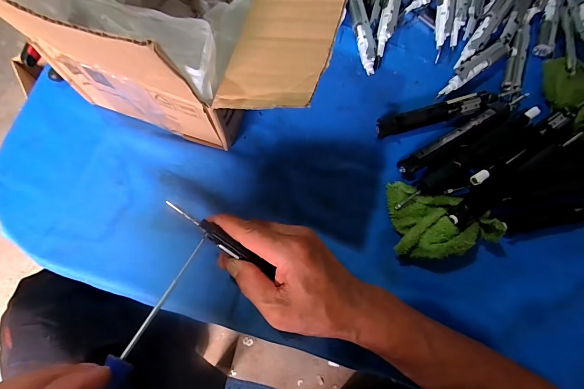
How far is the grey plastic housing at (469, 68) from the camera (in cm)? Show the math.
Edges: (438, 93), (507, 44)
Physical size ≈ 9.6 cm
Apparent size = √((507 − 438)² + (93 − 44)²) = 85 px
Focal length ≈ 320 px
Depth = focal length × physical size / apparent size = 320 × 9.6 / 85 = 36.1 cm
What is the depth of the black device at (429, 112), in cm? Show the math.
Edges: (376, 129), (498, 97)
Physical size ≈ 13.7 cm
Apparent size = √((498 − 376)² + (129 − 97)²) = 126 px
Depth = focal length × physical size / apparent size = 320 × 13.7 / 126 = 34.8 cm
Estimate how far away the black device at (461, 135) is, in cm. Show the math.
Edges: (401, 173), (510, 105)
Physical size ≈ 13.8 cm
Apparent size = √((510 − 401)² + (173 − 105)²) = 128 px
Depth = focal length × physical size / apparent size = 320 × 13.8 / 128 = 34.5 cm
